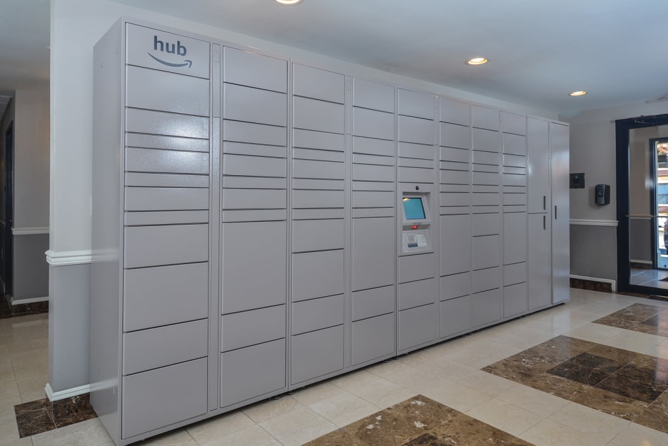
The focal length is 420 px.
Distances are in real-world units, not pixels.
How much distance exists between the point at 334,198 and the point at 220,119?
3.31 feet

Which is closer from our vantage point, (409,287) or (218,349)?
(218,349)

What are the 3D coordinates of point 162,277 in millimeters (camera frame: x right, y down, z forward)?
(-956, 302, 2334)

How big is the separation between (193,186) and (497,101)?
15.3ft

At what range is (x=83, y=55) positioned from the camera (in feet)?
8.97

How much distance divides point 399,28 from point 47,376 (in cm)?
380

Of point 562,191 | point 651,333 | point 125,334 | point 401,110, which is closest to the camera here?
point 125,334

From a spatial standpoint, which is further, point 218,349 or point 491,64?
point 491,64

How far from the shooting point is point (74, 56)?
2.71 metres

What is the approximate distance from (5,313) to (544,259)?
6431 millimetres

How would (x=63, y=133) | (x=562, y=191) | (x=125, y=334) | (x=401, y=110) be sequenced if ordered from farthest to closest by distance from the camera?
1. (x=562, y=191)
2. (x=401, y=110)
3. (x=63, y=133)
4. (x=125, y=334)

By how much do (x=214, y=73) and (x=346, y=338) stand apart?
2070 millimetres

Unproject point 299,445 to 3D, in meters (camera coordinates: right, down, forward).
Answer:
(-0.19, 1.22, 2.29)

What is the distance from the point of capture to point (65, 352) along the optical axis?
2734 millimetres

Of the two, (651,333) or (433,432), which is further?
(651,333)

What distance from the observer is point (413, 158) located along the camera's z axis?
3.64 metres

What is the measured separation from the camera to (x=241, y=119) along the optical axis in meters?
2.61

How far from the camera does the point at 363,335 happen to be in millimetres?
3301

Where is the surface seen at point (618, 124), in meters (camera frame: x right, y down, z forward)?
(4.14, -1.44, 6.10)

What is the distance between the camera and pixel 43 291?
5.13m

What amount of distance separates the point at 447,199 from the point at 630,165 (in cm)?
389

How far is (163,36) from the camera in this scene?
2.32 meters

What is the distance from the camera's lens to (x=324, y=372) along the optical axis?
3068mm
